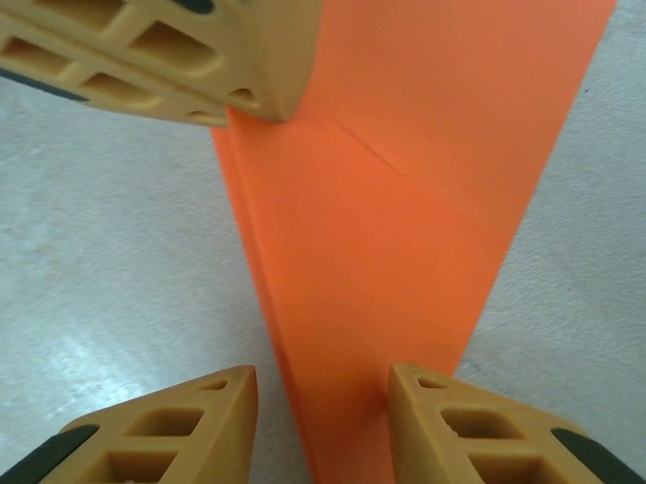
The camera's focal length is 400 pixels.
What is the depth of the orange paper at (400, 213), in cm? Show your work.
Physical size ≈ 9.0 cm
Edges: (214, 132), (503, 258)
Apparent size = √((503 − 214)² + (258 − 132)²) = 315 px
Distance from the camera = focal length × physical size / apparent size = 400 × 9.0 / 315 = 11.4 cm
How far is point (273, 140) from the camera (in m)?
0.11
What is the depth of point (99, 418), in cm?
6.7
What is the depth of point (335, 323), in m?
0.11
